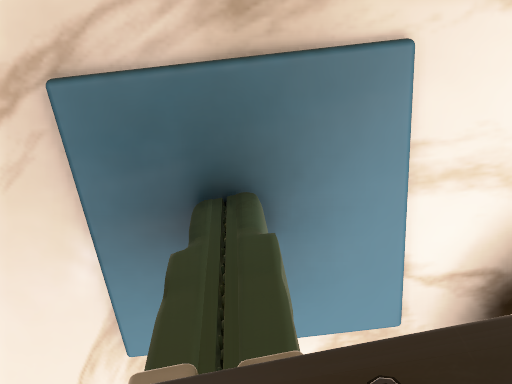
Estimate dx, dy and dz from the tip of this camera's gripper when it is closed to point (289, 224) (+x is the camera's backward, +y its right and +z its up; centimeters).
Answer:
(-0.2, 2.0, -0.1)

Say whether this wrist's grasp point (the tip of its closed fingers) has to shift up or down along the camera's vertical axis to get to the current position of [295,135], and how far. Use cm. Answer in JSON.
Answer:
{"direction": "up", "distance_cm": 2.8}

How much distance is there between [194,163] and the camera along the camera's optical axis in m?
0.14

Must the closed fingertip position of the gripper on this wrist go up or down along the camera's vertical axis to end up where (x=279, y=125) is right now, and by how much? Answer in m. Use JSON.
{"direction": "up", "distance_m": 0.031}

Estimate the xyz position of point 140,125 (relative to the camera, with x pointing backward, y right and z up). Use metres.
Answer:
(-0.136, -0.035, 0.020)

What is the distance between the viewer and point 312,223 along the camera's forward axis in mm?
154

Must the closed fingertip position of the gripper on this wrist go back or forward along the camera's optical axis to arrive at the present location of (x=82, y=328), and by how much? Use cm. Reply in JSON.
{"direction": "forward", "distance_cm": 2.3}

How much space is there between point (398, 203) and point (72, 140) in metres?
0.11

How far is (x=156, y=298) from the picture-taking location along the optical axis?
0.16 m

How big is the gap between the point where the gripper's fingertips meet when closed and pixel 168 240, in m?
0.02

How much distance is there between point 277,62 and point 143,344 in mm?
118

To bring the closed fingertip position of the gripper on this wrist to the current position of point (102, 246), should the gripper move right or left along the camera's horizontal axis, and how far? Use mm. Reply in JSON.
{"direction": "left", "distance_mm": 45}

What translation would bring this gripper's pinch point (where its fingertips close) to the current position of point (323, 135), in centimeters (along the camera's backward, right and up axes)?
(1.1, 3.0, 2.8)

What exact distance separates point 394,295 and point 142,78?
119 millimetres

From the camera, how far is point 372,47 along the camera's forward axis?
5.12 inches

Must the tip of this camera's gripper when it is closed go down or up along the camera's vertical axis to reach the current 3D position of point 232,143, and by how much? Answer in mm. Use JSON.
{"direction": "up", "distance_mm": 25}

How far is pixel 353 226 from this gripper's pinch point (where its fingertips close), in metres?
0.04

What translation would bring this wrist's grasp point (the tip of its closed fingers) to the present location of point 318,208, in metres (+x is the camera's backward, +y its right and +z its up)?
(0.000, 0.030, 0.004)

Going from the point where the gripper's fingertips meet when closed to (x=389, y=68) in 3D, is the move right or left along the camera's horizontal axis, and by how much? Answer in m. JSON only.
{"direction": "right", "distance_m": 0.048}

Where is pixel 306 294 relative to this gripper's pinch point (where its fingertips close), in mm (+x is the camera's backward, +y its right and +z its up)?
(-15, 27, -28)
